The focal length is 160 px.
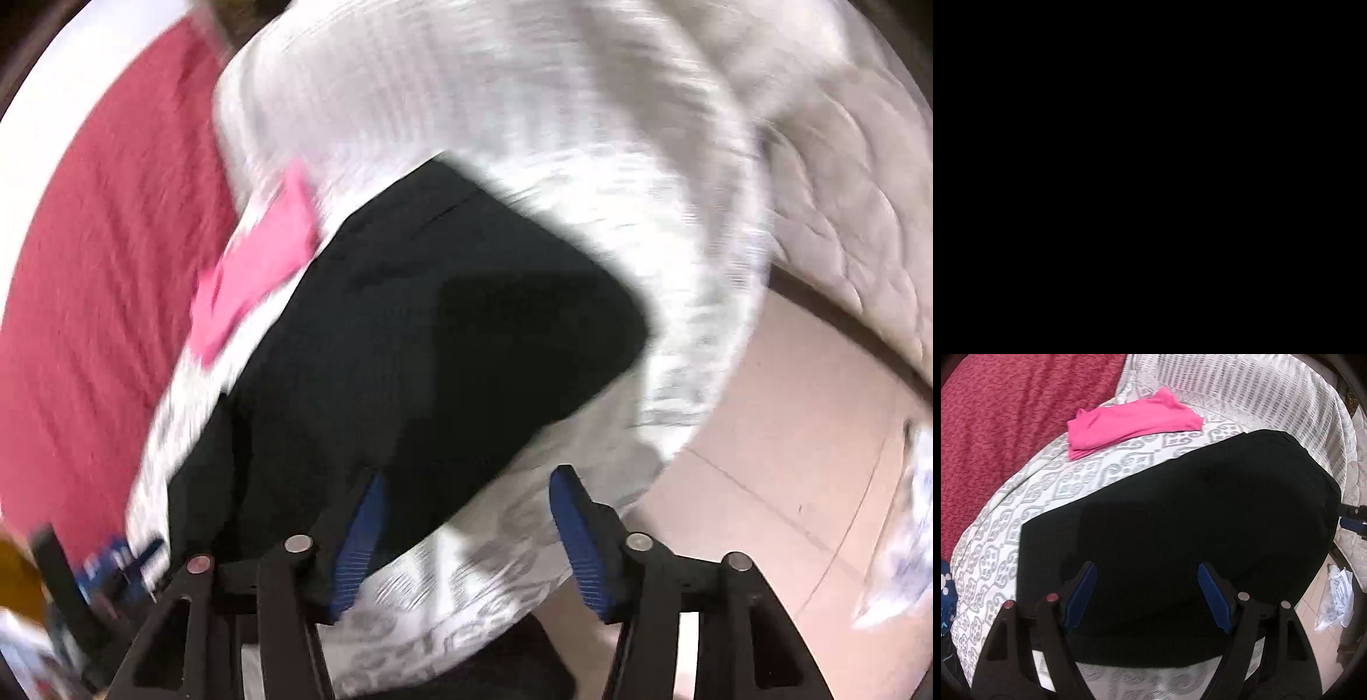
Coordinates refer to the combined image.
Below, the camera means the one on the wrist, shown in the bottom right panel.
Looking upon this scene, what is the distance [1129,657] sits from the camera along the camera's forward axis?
116mm

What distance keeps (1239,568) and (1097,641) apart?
0.163 meters

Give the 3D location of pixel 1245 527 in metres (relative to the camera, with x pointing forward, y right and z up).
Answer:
(0.168, 0.113, -0.003)

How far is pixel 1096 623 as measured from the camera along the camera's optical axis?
0.445ft

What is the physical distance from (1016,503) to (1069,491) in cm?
14.8

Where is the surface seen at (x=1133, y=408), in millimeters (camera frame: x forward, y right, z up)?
(335, -40, 291)

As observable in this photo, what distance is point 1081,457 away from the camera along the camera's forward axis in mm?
293

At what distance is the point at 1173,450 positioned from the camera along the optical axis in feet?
0.857

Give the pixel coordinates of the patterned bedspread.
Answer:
[1007, 527]

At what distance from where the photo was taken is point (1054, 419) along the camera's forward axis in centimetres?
28.6

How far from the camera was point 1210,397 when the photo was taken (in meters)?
0.275

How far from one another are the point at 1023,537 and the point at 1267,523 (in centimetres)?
34.9

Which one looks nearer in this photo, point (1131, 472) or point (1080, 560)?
point (1080, 560)

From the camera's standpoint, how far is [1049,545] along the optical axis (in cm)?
18.9

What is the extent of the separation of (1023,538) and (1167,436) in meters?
0.314

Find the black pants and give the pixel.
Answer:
(1180, 540)

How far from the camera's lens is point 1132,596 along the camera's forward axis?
144 millimetres

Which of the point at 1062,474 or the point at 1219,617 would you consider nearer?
the point at 1219,617

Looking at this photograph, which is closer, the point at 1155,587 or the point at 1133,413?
the point at 1155,587
